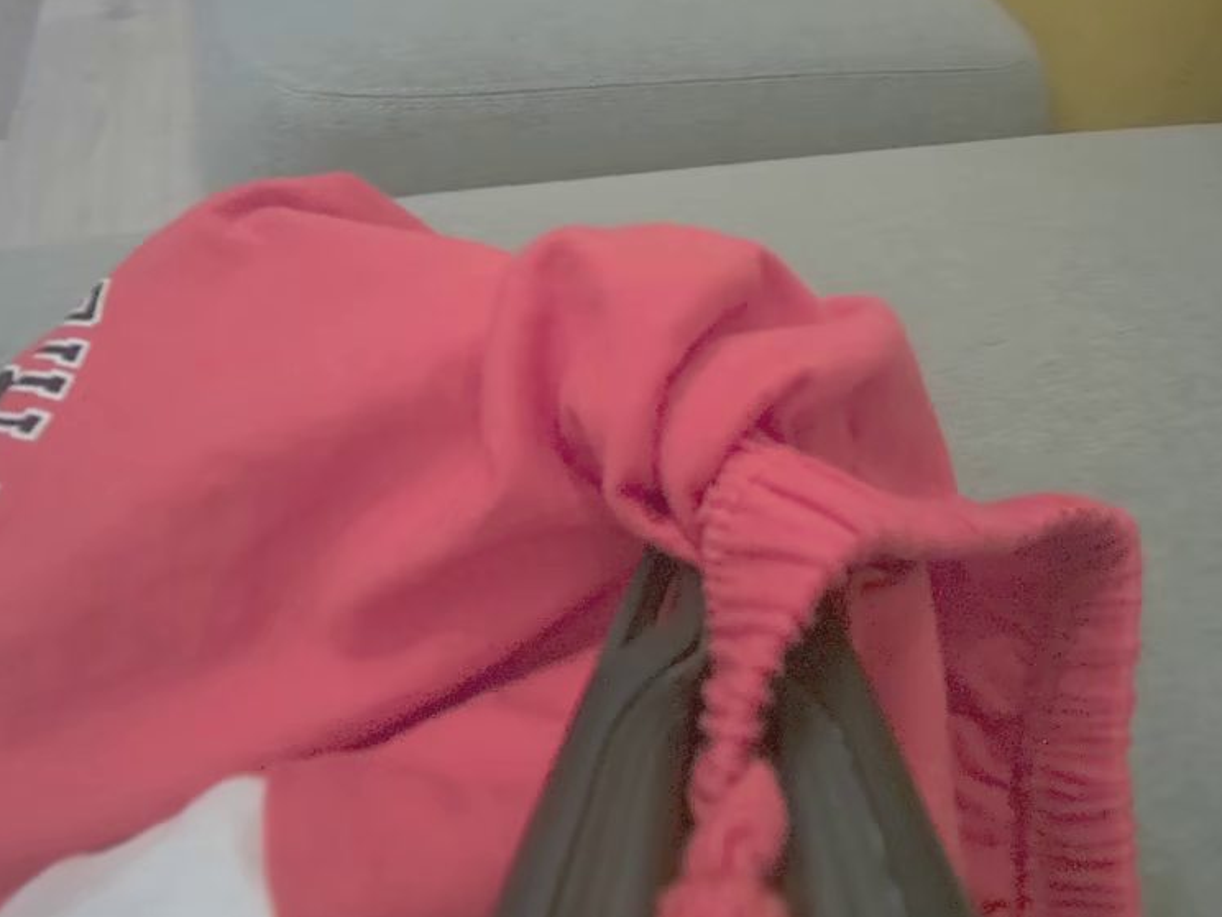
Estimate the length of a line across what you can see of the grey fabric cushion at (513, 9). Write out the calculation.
Actual span ~ 53.8 cm
Edges: (199, 9), (999, 9)
Span in pixels = 999 - 199 = 800 px
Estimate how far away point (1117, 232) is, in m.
0.314
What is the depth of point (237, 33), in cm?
40.7
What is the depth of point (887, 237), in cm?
28.9
